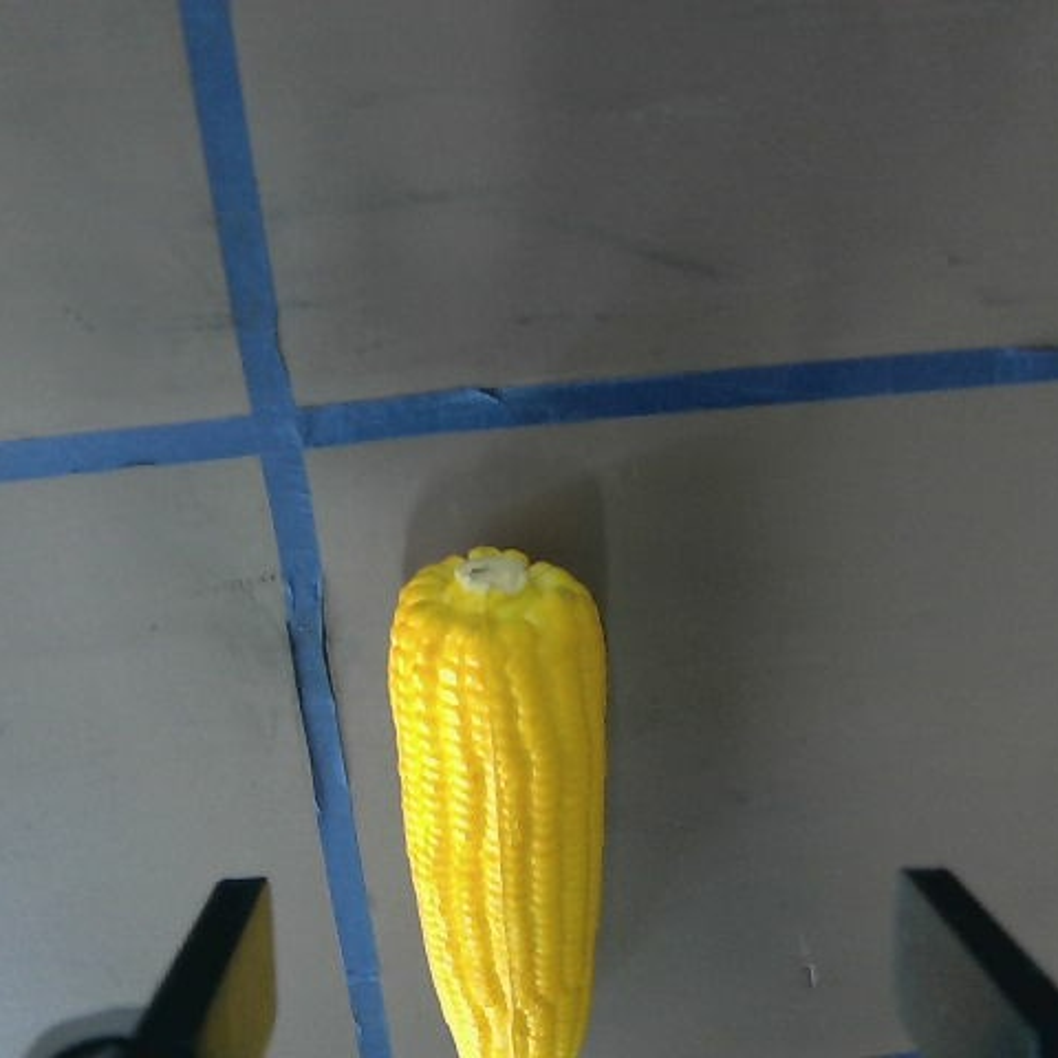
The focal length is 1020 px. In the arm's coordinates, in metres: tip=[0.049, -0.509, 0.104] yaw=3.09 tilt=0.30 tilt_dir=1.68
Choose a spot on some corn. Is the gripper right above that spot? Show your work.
Corn: pixel (497, 671)
Spot straight below the gripper: (537, 683)
Offset right in the image ≈ -0.009 m
Offset up in the image ≈ 0.003 m
Image right, in the arm's axes = (cos(yaw), sin(yaw)) = (cos(3.09), sin(3.09)) = (-0.999, 0.052)
Image up, in the arm's axes = (-sin(yaw), cos(yaw)) = (-0.052, -0.999)
Move = offset right · image right + offset up · image up = -0.009 · (-0.999, 0.052) + 0.003 · (-0.052, -0.999) = (0.009, -0.003) m
Target = tip + move = (0.049, -0.509) + (0.009, -0.003) = (0.058, -0.512) m
Distance to move = √(0.009² + (-0.003)²) = 0.009 m
Lined up (within 0.02 m)? 0.009 < 0.02, so yes
